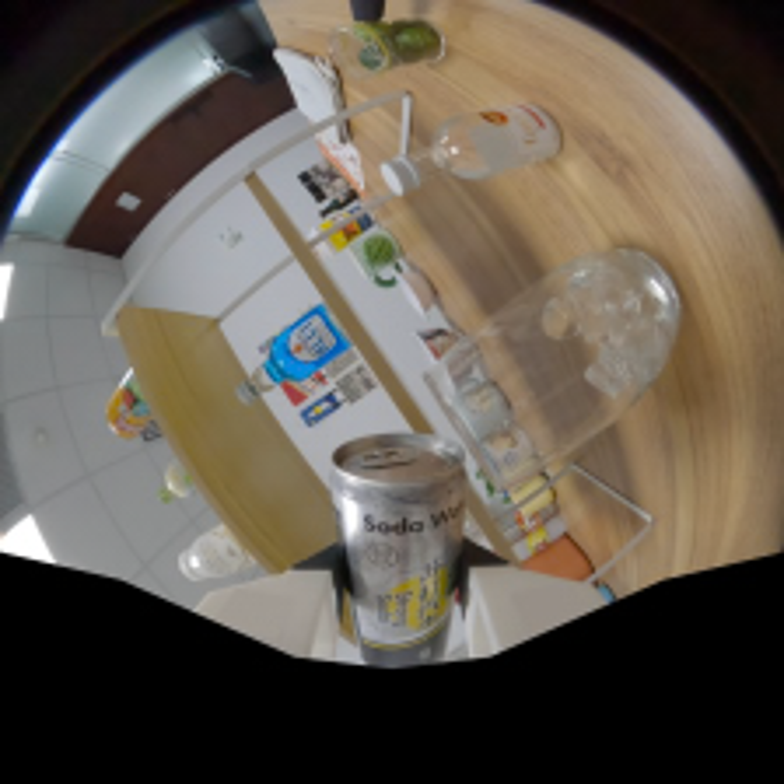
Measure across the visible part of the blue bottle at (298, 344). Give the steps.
Physical size ≈ 3.4 cm
Opposite edges: (288, 330), (317, 370)
Apparent size = √((317 - 288)² + (370 - 330)²) = 49 px
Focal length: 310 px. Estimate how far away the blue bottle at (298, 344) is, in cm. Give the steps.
Distance = focal length × physical size / apparent size = 310 × 3.4 / 49 = 21.5 cm
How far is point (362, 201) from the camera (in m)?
0.58
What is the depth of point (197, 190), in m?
1.82
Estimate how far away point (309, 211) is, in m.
1.88
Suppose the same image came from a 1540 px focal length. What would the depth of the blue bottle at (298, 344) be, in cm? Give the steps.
Distance = focal length × physical size / apparent size = 1540 × 3.4 / 49 = 106.9 cm
